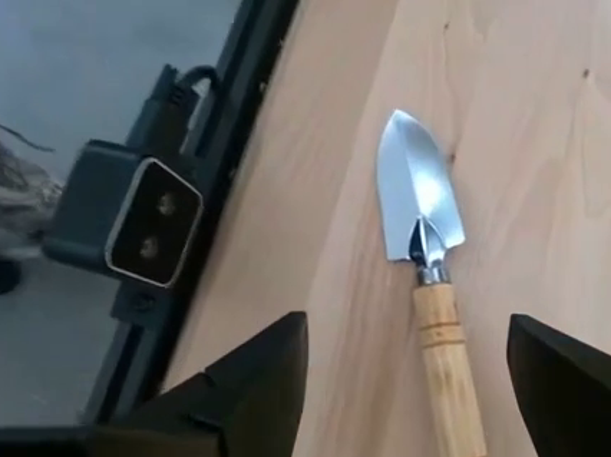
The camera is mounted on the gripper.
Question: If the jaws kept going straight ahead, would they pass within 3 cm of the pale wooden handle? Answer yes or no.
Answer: No.

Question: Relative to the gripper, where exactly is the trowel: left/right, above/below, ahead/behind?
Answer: Right: 1.1 cm, up: 0.3 cm, forward: 9.2 cm.

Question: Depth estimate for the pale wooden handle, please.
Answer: Approximately 17.0 cm.

